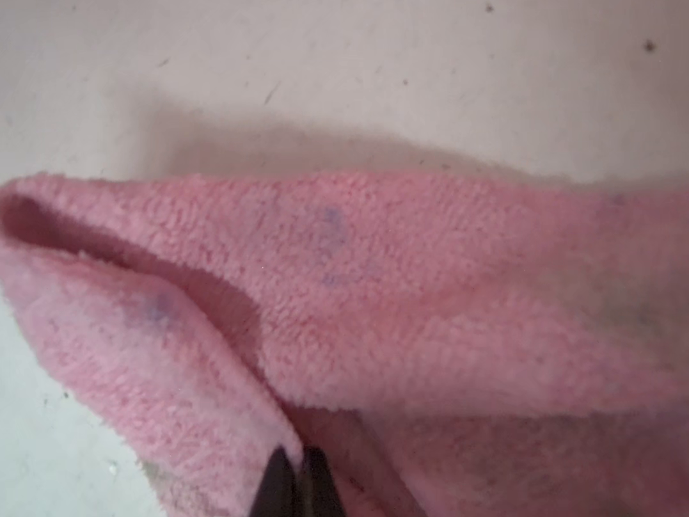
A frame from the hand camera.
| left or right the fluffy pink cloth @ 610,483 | right |
